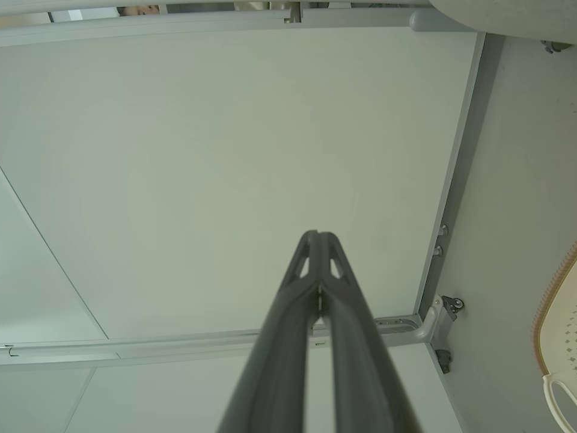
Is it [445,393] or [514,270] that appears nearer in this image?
[514,270]

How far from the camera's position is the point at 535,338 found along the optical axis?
1.346 feet

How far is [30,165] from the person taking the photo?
76.8cm

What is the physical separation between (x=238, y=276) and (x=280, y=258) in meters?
0.156

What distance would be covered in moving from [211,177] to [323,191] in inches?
11.93

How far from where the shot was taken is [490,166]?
704mm

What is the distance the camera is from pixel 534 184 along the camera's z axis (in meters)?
0.571

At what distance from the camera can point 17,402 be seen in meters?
0.930

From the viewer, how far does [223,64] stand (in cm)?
65.6

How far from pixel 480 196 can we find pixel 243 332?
2.961ft

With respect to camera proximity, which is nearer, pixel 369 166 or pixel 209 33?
pixel 209 33

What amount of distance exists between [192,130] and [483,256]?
825 mm

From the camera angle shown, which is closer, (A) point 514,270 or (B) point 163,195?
(A) point 514,270

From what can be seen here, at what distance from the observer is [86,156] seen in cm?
75.9

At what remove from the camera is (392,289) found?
1027mm

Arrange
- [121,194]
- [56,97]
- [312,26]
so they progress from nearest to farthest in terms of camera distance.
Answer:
1. [312,26]
2. [56,97]
3. [121,194]

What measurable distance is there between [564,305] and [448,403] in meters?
0.611

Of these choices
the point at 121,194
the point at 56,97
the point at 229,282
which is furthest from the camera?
the point at 229,282

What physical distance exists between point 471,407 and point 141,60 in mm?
1304

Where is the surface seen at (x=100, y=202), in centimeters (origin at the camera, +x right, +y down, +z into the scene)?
(-51.0, -3.8, 82.8)

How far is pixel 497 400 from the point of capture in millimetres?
733

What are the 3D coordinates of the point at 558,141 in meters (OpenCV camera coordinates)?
(0.506, -0.142, 0.507)

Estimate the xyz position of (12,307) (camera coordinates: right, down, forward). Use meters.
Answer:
(-0.949, 0.313, 1.041)
